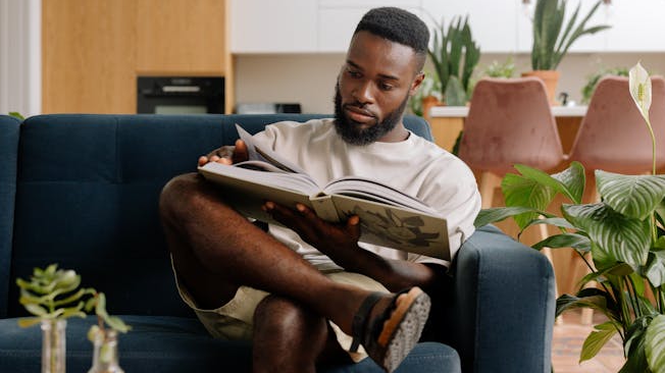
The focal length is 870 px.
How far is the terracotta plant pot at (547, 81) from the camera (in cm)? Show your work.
Edge pixels: (523, 72), (556, 103)
Actual size ≈ 21.6 cm
Size in the image = sqrt((556 - 523)^2 + (103 - 72)^2) = 45 px
Distance = focal length * actual size / size in the image = 870 * 21.6 / 45 = 417.6 cm
